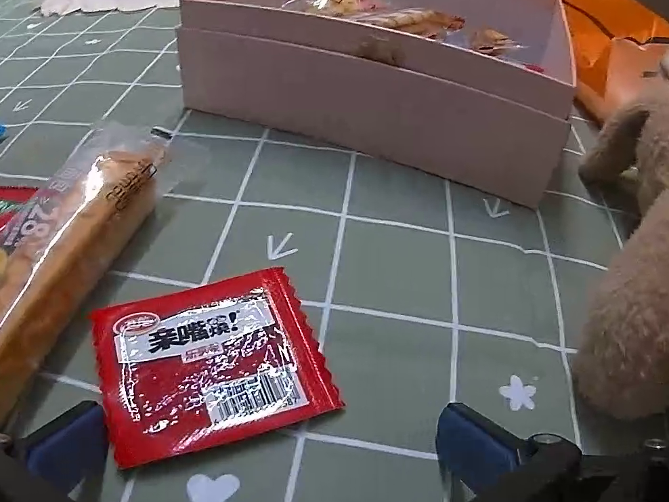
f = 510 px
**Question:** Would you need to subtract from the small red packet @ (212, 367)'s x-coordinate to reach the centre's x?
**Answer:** no

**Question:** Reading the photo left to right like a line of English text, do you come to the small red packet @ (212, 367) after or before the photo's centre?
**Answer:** before

